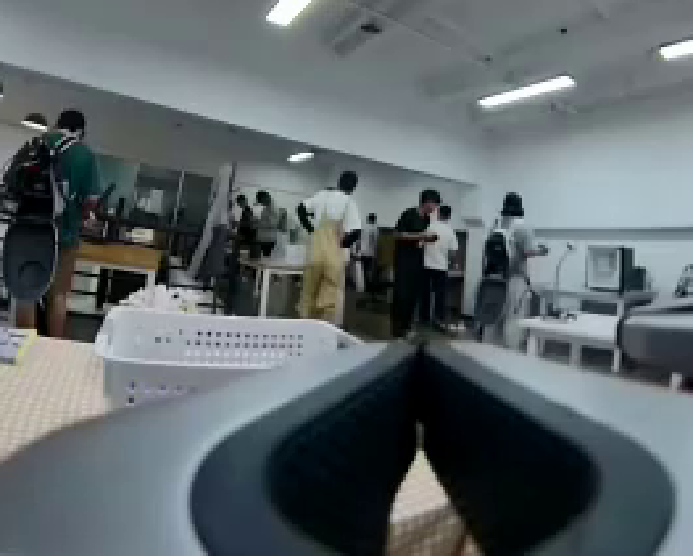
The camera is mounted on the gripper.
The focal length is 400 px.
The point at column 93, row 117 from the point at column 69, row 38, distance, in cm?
321.0 cm
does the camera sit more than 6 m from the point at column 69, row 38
Nope
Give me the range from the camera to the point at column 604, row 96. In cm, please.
It's 367.4 cm away.
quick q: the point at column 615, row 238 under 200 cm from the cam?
Nope
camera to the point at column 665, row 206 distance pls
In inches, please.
Around 143.3 in.
